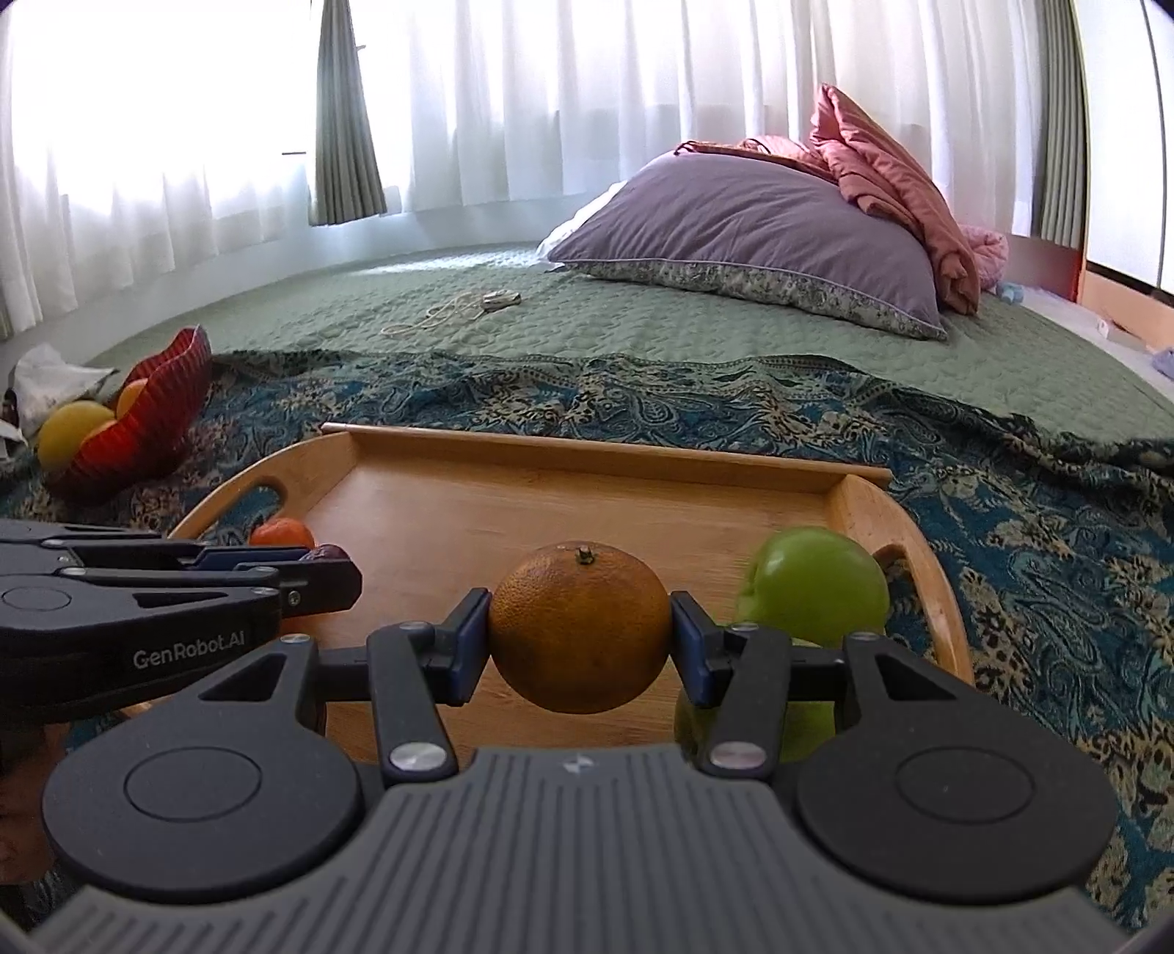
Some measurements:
quick check: the large orange at (580, 621) or the wooden tray at (434, 514) closer to cam?
[A] the wooden tray
[B] the large orange
B
Does the large orange at (580, 621) have a width larger than 30mm?
[A] Yes
[B] No
A
The red ribbed bowl at (144, 445) and the plump purple pillow at (735, 227): which one is nearer to the camera?
[A] the red ribbed bowl
[B] the plump purple pillow
A
